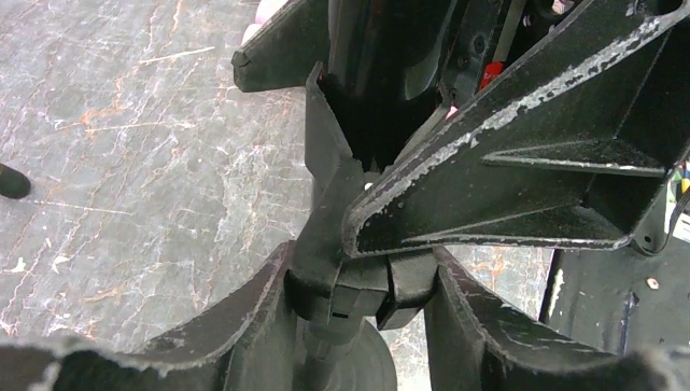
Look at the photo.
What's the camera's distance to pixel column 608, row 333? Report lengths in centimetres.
34.4 cm.
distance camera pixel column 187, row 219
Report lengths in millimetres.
360 mm.
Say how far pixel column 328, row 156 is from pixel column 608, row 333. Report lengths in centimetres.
31.4 cm.
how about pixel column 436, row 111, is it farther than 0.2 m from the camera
No.
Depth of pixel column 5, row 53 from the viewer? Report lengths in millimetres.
427 mm.
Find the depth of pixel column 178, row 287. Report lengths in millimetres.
331 mm.
